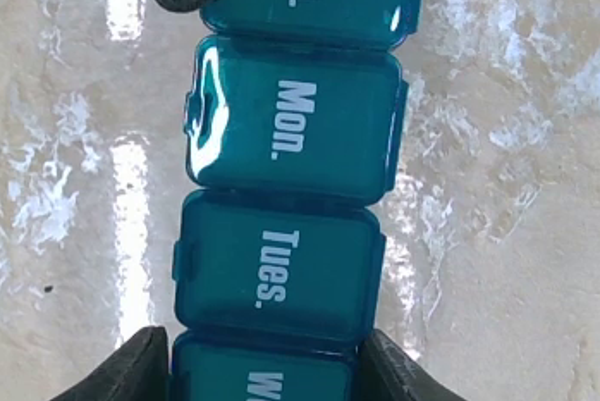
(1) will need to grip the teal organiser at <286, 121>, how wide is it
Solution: 2.6 centimeters
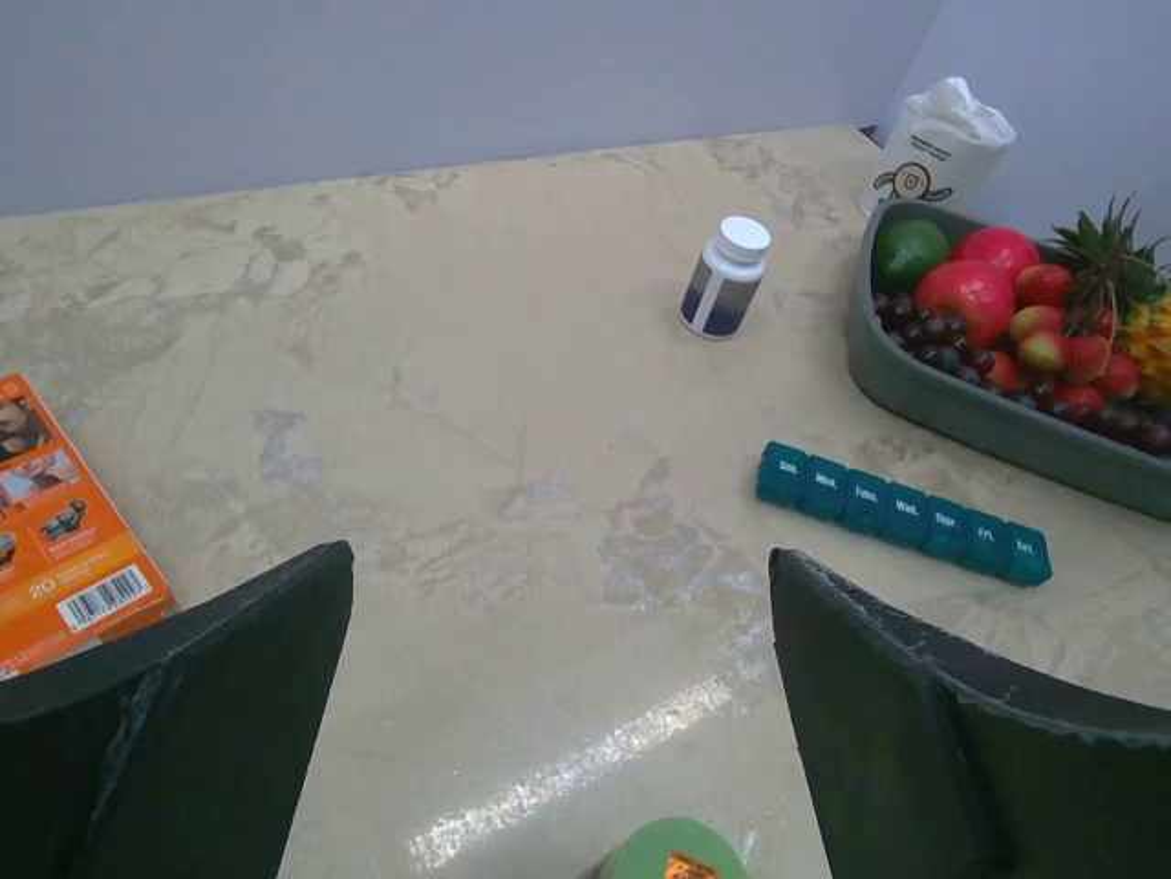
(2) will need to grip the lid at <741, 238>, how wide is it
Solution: 3.6 centimeters
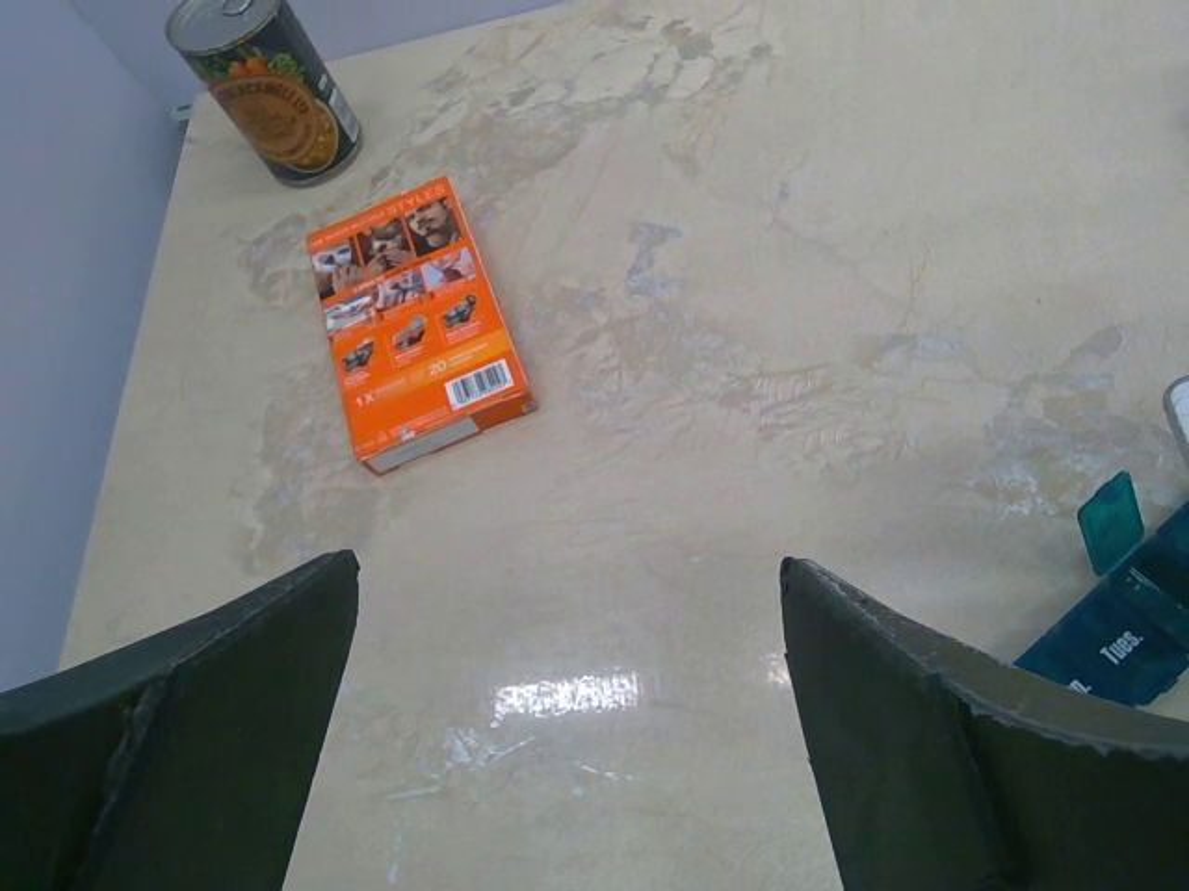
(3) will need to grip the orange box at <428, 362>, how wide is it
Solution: 9.8 centimeters
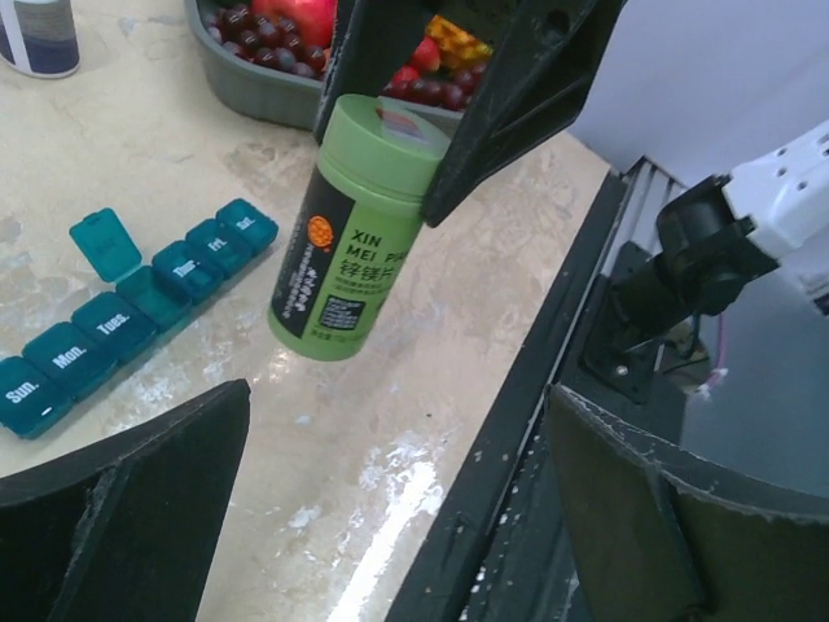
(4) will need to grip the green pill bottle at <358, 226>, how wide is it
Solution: 4.6 centimeters
